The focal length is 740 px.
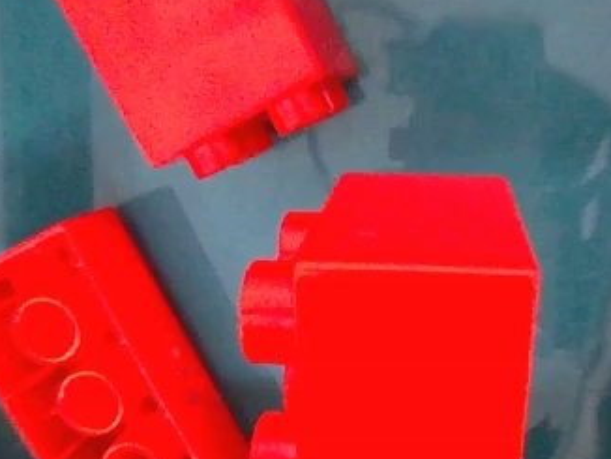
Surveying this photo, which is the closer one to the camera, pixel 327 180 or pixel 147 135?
pixel 147 135

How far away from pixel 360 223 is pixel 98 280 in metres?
0.086

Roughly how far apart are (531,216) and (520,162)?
0.035ft

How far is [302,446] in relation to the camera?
5.9cm

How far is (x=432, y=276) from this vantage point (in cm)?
5.3

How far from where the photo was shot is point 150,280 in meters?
0.150

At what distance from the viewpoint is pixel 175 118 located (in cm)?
11.6

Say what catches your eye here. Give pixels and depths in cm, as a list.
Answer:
- red brick (407, 390): 5.6 cm

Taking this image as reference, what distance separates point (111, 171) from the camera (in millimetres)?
155

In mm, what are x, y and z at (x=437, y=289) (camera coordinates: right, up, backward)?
(10, -4, -53)

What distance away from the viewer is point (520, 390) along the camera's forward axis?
0.054 meters

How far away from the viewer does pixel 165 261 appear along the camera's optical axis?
0.512 ft

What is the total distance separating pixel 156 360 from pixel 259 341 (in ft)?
0.273

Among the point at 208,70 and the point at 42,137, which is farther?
the point at 42,137

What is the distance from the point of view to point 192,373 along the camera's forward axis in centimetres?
14.7

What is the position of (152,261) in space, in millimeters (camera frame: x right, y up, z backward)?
(-31, -7, -156)

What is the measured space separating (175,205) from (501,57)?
70 mm

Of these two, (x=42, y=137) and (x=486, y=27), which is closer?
(x=486, y=27)
